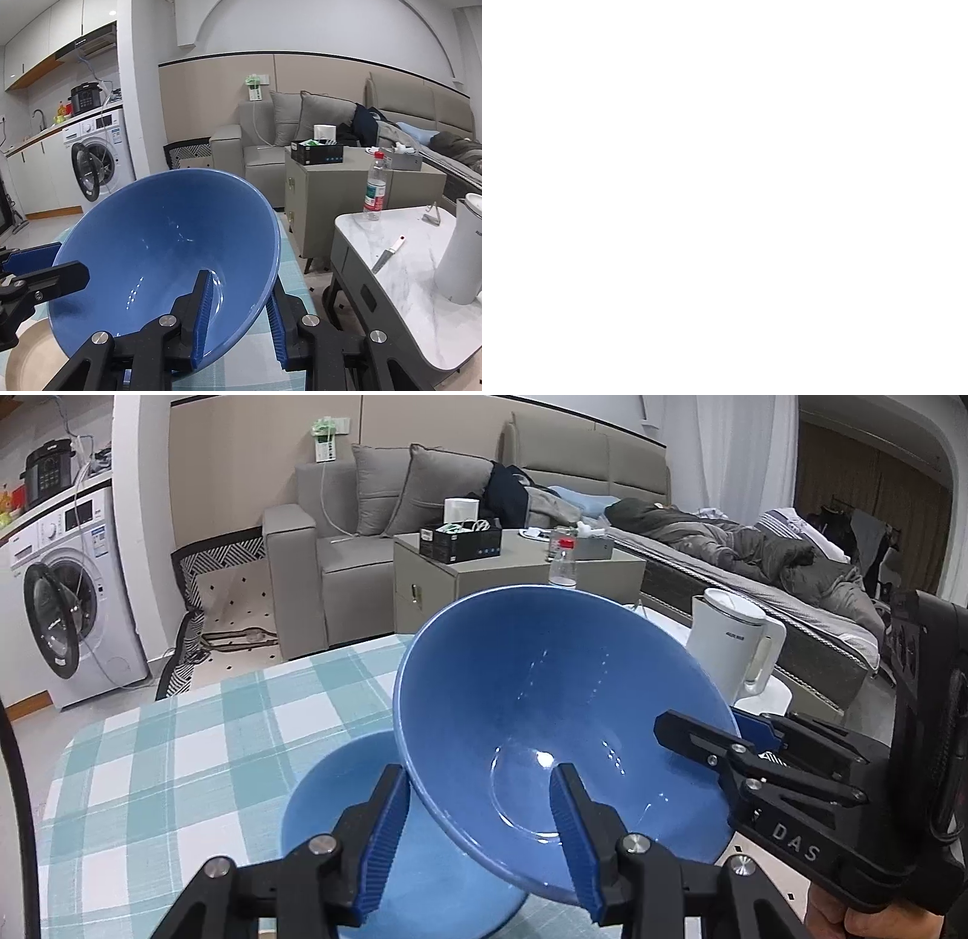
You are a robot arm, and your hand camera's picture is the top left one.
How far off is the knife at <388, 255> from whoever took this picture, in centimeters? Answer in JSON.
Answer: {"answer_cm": 49.0}
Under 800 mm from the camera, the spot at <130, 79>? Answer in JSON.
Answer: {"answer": false}
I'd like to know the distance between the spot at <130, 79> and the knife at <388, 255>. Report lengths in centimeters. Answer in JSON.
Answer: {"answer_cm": 175.1}
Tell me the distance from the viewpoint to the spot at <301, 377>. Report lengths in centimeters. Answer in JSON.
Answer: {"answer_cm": 19.3}
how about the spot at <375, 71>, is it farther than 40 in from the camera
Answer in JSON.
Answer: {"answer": true}
